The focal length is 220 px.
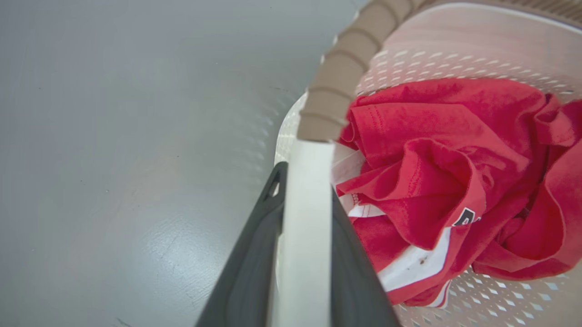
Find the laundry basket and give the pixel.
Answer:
(338, 81)

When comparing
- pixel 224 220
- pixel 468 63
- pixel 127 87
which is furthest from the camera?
pixel 224 220

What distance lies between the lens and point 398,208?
0.137 metres

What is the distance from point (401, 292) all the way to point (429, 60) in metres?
0.161

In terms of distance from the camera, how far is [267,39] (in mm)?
193

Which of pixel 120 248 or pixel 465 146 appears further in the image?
pixel 120 248

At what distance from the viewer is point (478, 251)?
0.160m

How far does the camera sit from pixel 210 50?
182 millimetres

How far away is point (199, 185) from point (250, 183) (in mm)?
44

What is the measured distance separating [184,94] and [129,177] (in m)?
0.081

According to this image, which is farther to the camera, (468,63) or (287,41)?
(287,41)

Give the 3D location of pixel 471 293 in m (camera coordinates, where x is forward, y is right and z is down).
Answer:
(0.191, 0.163, 0.124)

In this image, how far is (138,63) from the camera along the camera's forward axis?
0.551 feet

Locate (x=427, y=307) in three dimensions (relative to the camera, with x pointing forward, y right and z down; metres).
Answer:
(0.185, 0.118, 0.131)

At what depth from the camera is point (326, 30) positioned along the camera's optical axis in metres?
0.206

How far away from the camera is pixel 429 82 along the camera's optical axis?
15.4 centimetres

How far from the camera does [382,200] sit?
13.7 centimetres

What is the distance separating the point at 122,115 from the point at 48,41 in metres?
0.070
